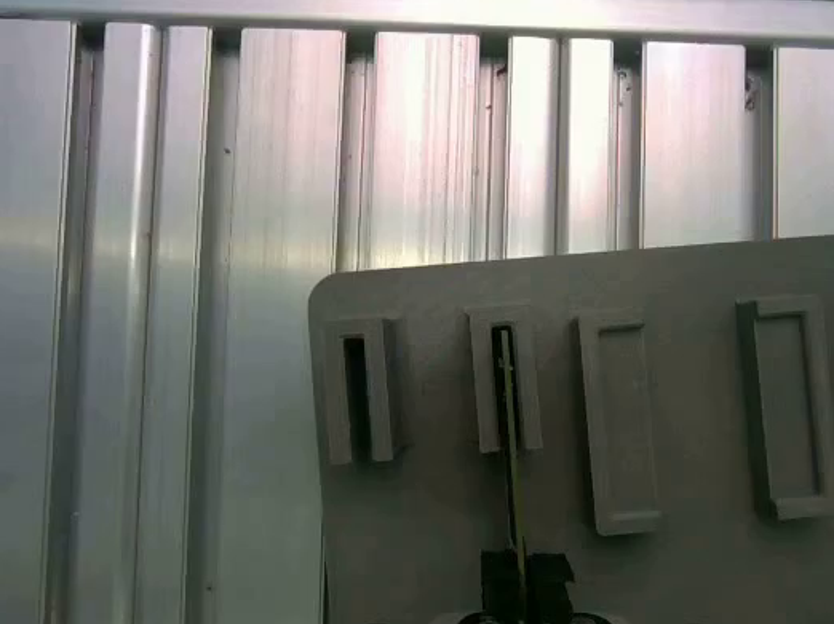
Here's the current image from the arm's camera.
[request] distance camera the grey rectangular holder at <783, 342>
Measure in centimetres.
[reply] 17.0 centimetres.
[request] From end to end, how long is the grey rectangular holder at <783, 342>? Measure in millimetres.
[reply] 58 millimetres.
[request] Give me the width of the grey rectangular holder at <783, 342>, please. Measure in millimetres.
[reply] 21 millimetres.
